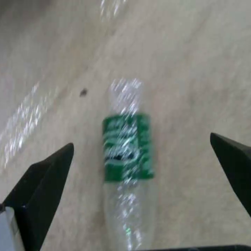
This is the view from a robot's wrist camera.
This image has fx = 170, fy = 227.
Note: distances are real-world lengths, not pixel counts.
### Measure how far the spot at pixel [212, 83] and the spot at pixel [218, 104] are from each other. No need to be exact.
approx. 25 mm

### The spot at pixel [180, 211] vs the spot at pixel [112, 66]: is the first one nearer the camera?
yes

### Checking: how far is the spot at pixel [218, 104] from my camera right now? No need to be exact.
approx. 232 mm

### Distance between the spot at pixel [175, 169] and the spot at pixel [46, 203] please
No need to be exact.
approx. 171 mm

### Compute the depth difference, the spot at pixel [149, 202] minus the spot at pixel [46, 203]. No need to be exact.
approx. 119 mm

### The spot at pixel [212, 83] is how far from the camera? No need to be exact.
approx. 239 mm

### Where along the depth axis is the spot at pixel [175, 169], counting from the camera? No need to be exact.
approx. 222 mm

